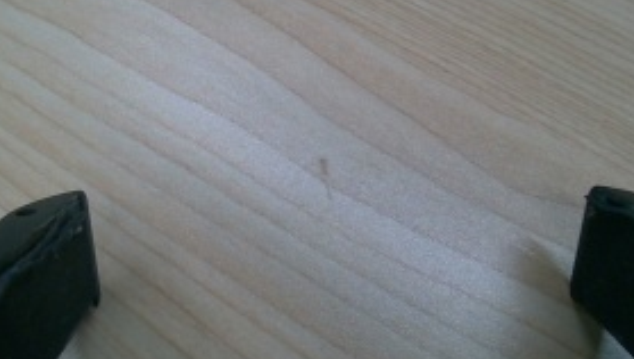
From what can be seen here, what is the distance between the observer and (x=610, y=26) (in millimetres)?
134

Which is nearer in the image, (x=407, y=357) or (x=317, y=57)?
(x=407, y=357)

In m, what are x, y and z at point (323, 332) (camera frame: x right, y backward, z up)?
(0.001, -0.097, -0.030)

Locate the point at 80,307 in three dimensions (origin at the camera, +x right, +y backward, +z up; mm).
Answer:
(-40, -82, -22)

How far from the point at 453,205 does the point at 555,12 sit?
0.218 feet

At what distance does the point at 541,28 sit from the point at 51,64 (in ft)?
0.416

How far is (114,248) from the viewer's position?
0.101m

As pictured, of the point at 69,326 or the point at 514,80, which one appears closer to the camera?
the point at 69,326

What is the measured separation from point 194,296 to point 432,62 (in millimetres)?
80

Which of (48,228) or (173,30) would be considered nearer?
(48,228)

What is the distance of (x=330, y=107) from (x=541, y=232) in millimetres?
54

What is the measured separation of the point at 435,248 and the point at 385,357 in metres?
0.025

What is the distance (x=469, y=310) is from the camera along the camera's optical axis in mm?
101

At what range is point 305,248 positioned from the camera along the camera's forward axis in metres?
0.104

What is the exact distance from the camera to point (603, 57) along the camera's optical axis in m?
0.130

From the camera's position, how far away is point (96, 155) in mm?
109

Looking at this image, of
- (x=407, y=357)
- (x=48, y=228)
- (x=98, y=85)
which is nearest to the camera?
(x=48, y=228)

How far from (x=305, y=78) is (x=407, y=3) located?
0.037m

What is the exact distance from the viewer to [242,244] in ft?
0.338

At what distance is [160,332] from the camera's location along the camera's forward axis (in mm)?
94

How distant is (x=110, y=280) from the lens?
98mm

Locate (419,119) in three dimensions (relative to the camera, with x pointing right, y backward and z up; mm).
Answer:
(24, -118, 14)

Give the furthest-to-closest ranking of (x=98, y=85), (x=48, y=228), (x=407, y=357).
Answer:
(x=98, y=85) > (x=407, y=357) > (x=48, y=228)
